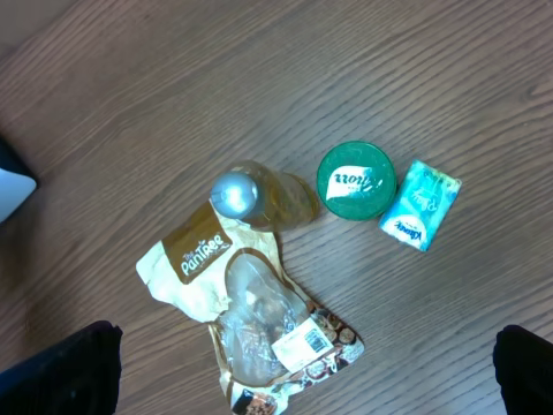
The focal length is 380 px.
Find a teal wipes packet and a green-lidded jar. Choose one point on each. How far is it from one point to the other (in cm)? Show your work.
Teal wipes packet: pixel (426, 196), depth ≈ 34.9 cm
Green-lidded jar: pixel (357, 180), depth ≈ 29.9 cm
Offset across the image ≈ 7.1 cm
Depth offset = 34.9 - 29.9 = 5.0 cm
Straight-line distance = sqrt(offset across the image^2 + depth offset^2) = sqrt(7.1^2 + 5.0^2) = 8.7 cm
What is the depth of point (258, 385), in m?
0.37
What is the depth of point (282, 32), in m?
0.41
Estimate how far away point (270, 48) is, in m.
0.41
